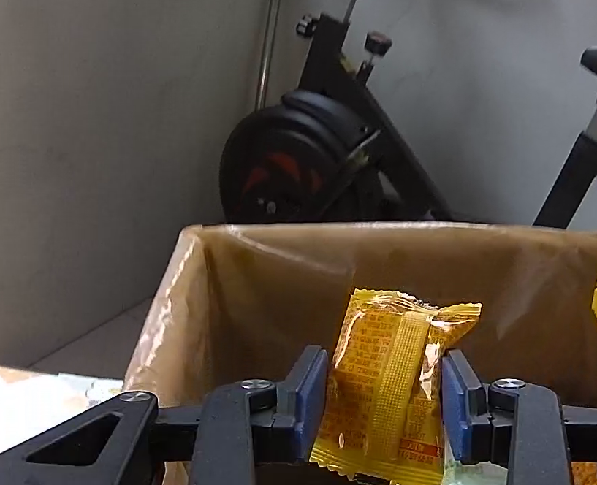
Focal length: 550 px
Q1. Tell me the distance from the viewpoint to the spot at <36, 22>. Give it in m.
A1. Estimated at 0.920 m.

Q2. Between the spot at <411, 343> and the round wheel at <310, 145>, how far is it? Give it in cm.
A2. Estimated: 105.4 cm.

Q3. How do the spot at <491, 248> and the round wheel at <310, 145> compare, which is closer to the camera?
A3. That's the spot at <491, 248>.

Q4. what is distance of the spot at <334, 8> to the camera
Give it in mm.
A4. The depth is 1050 mm.

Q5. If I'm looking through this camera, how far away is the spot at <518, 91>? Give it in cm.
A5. 112.9 cm or so.

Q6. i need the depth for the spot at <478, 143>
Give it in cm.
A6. The spot at <478, 143> sits about 123.6 cm away.

